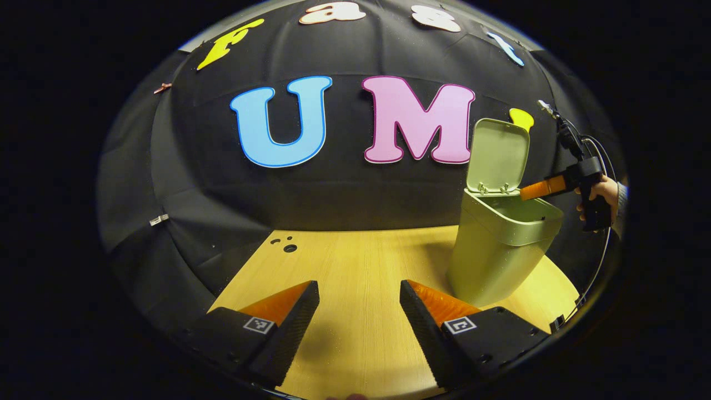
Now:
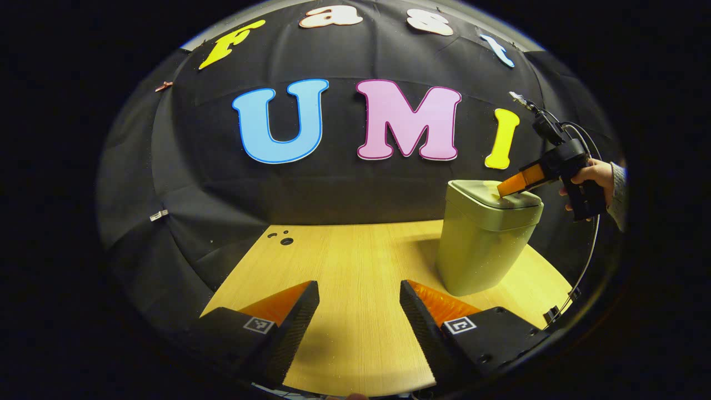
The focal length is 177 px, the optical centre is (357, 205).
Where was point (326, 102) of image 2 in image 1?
[329, 101]
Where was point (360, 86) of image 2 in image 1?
[366, 83]
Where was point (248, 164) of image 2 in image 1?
[249, 168]
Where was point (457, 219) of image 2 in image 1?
[472, 227]
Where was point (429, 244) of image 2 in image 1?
[441, 252]
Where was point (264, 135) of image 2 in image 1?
[264, 137]
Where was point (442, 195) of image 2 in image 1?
[456, 200]
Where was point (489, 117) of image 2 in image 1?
[504, 117]
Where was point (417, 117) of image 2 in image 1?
[428, 117]
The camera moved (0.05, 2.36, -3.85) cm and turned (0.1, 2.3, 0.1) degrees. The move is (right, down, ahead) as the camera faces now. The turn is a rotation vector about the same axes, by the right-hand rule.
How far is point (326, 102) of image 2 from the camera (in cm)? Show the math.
Match in image 1: (329, 101)
Lens distortion: too large to triangulate
Depth by eye ≈ 45.3 cm
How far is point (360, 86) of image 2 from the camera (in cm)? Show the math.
Match in image 1: (366, 83)
Lens distortion: too large to triangulate
Depth by eye ≈ 42.9 cm
